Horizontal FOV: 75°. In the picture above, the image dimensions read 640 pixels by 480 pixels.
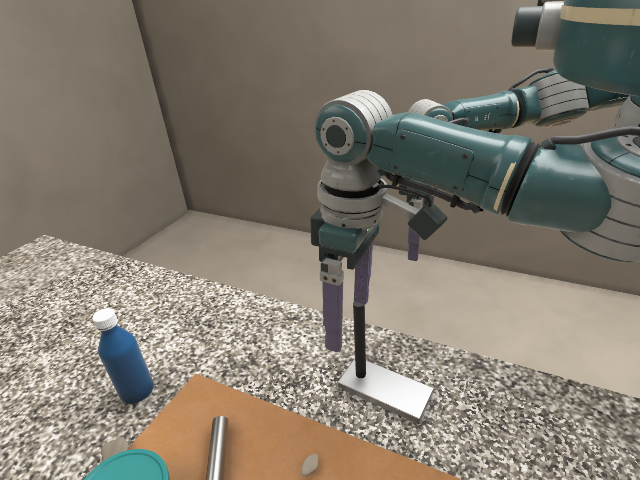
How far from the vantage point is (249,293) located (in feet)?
2.792

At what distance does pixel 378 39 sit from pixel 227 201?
4.765 ft

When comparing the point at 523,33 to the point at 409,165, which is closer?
the point at 409,165

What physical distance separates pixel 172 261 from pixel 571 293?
2129mm

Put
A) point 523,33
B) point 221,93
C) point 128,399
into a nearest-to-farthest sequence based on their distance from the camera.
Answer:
point 523,33
point 128,399
point 221,93

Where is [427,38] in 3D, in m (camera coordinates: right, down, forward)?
(0.462, -0.865, 1.783)

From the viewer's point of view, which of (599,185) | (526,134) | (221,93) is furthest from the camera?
(221,93)

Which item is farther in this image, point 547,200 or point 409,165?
point 409,165

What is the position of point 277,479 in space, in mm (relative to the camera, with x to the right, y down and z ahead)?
(-53, 296, 514)

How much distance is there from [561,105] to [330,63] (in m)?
1.556

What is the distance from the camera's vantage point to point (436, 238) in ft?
7.377

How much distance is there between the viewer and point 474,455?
0.532 meters

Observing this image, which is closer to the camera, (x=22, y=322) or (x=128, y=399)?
(x=128, y=399)

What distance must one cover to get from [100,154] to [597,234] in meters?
2.497

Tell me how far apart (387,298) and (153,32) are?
2.003 metres

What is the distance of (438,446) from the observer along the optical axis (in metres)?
0.545

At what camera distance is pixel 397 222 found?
2308 mm

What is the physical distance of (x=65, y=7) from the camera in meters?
2.002

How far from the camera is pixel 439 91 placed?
6.130 ft

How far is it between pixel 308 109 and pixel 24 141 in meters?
1.367

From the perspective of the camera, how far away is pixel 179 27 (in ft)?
7.566

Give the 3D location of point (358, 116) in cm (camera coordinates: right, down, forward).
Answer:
(3.2, -10.4, 34.8)

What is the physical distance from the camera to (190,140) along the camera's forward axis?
2.694m
